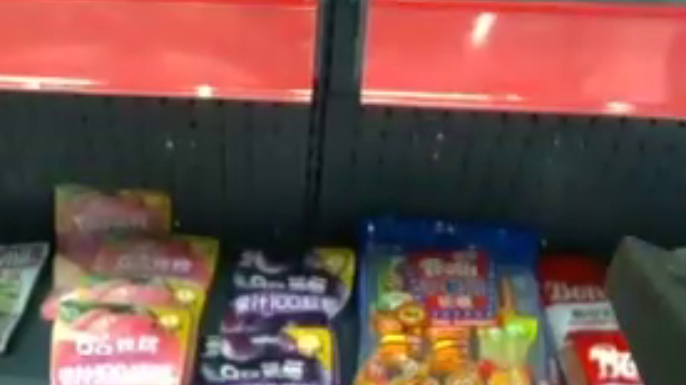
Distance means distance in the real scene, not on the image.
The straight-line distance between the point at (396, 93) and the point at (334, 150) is 42.4 cm.
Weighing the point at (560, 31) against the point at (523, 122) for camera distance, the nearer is the point at (560, 31).
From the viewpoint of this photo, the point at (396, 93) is 32.2 cm away.
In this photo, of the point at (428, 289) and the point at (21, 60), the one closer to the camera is the point at (21, 60).
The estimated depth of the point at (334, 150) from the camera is 74.5 cm.
